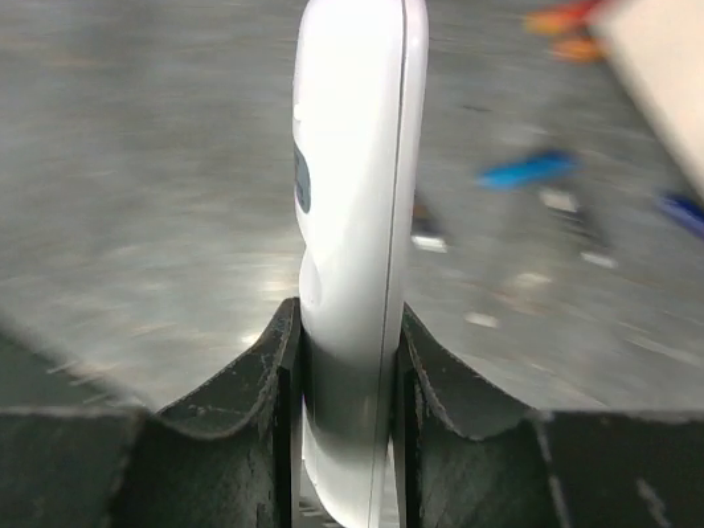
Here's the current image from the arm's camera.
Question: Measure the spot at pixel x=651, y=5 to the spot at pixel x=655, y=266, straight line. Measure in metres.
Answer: ~0.121 m

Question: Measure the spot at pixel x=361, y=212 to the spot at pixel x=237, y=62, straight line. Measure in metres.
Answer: ~0.241 m

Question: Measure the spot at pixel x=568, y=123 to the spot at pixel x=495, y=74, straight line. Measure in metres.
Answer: ~0.044 m

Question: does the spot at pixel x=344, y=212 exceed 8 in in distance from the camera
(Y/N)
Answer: N

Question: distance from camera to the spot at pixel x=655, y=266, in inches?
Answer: ~10.0 in

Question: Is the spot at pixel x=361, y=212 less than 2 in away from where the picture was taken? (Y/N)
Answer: N

